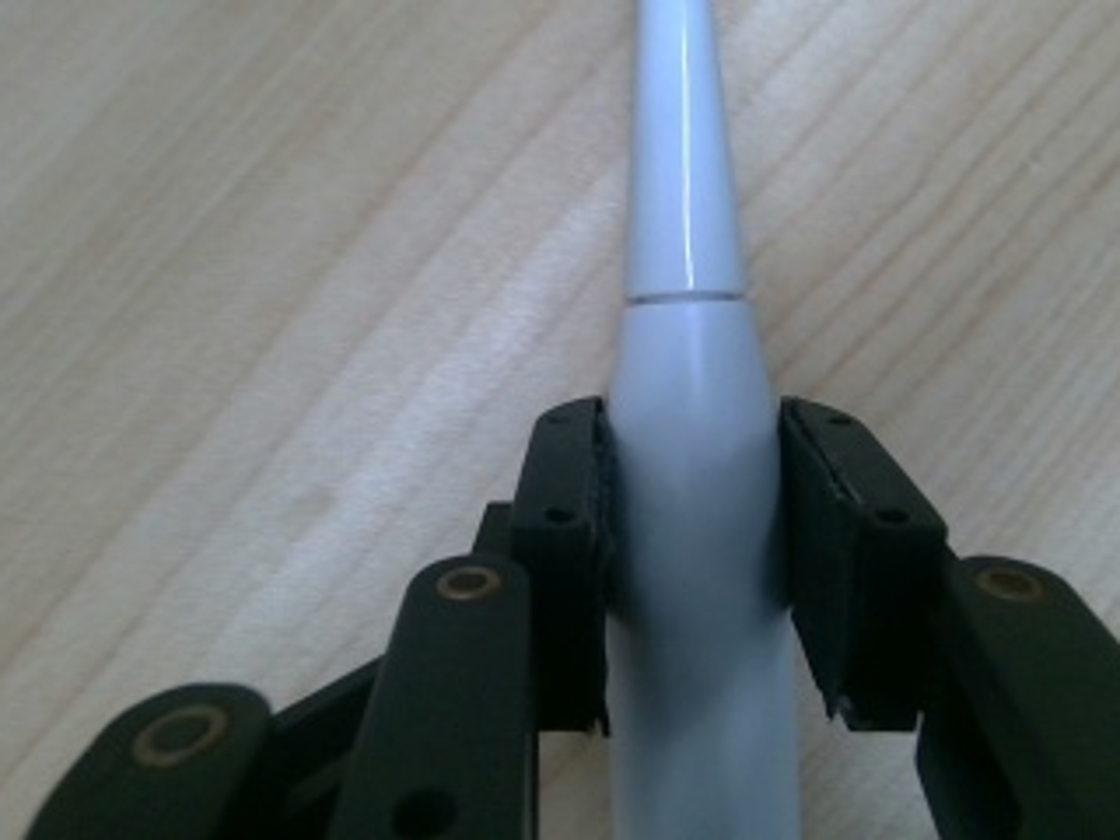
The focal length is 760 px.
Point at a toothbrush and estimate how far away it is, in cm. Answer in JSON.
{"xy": [701, 705], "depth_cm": 8.1}
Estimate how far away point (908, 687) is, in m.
0.07
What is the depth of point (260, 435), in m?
0.11
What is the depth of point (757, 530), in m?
0.08
